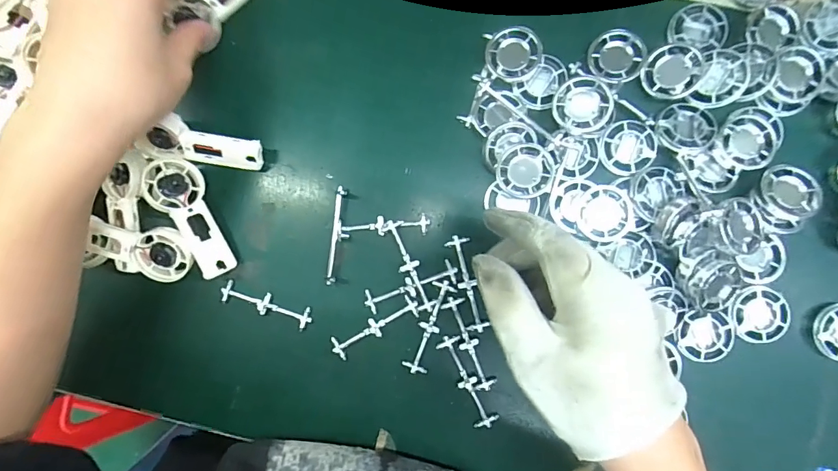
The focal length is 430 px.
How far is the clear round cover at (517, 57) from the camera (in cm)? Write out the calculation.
Edges: (484, 53), (542, 53)
Actual span ≈ 4.1 cm
Apparent span = 542 - 484 = 58 px
Distance from the camera = focal length * actual span / apparent span = 430 * 4.1 / 58 = 30.4 cm
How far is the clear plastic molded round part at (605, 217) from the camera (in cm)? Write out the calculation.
Edges: (576, 221), (634, 221)
Actual span ≈ 4.1 cm
Apparent span = 634 - 576 = 58 px
Distance from the camera = focal length * actual span / apparent span = 430 * 4.1 / 58 = 30.4 cm
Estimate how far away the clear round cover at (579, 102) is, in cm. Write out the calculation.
Edges: (551, 107), (614, 107)
Actual span ≈ 4.3 cm
Apparent span = 614 - 551 = 63 px
Distance from the camera = focal length * actual span / apparent span = 430 * 4.3 / 63 = 29.3 cm
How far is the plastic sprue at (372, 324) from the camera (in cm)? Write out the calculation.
Edges: (332, 352), (418, 305)
Actual span ≈ 7.3 cm
Apparent span = sqrt((418 - 332)^2 + (352 - 305)^2) = 98 px
Distance from the camera = focal length * actual span / apparent span = 430 * 7.3 / 98 = 32.0 cm
